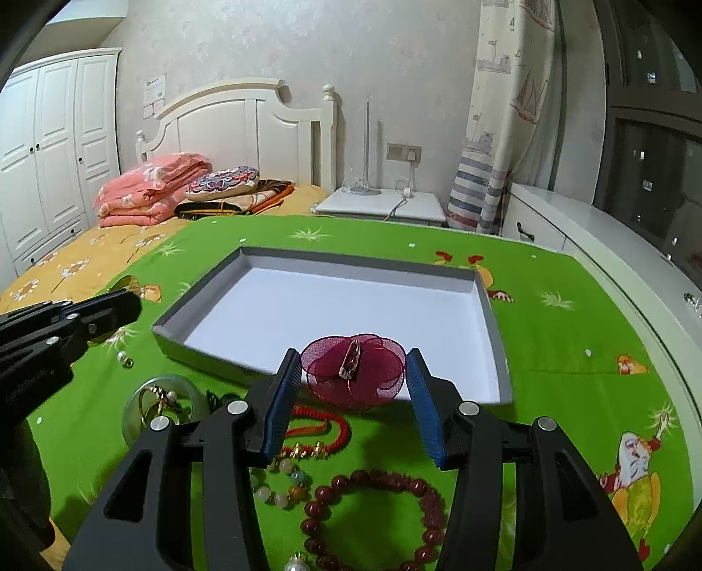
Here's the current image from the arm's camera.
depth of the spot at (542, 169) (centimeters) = 70
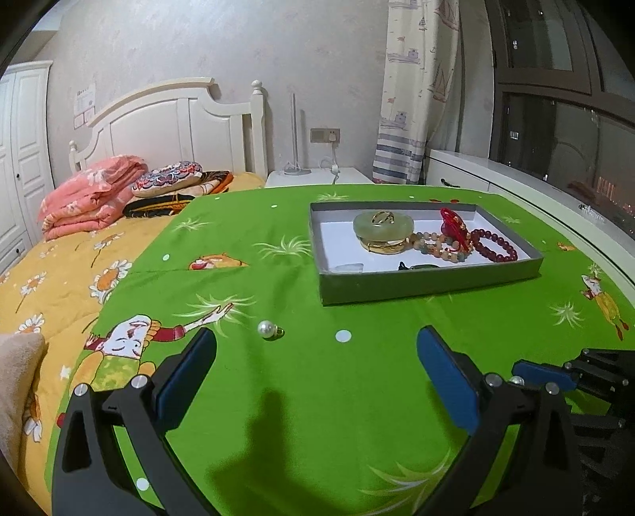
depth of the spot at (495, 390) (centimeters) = 6
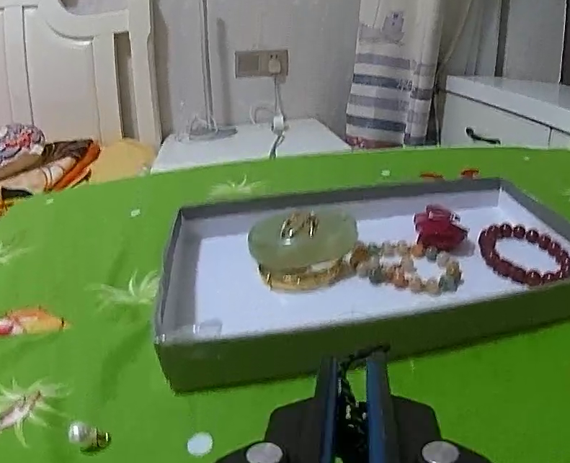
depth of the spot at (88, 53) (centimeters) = 124
